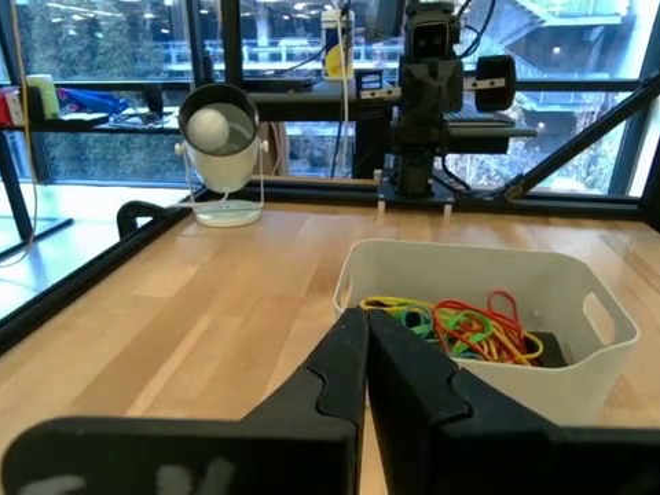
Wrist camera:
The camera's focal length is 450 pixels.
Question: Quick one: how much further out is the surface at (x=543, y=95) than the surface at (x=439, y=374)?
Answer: 2.955 meters

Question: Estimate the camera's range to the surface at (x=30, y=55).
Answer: 3.224 meters

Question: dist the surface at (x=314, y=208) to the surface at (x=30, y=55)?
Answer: 3.594 meters

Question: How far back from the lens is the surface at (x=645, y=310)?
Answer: 0.461 meters

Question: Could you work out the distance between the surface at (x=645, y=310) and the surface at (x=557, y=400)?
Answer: 0.245 meters

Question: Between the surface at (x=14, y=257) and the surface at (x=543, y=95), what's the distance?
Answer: 3.719 meters

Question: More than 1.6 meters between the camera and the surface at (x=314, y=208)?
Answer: No

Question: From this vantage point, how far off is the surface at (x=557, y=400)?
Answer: 0.291 meters

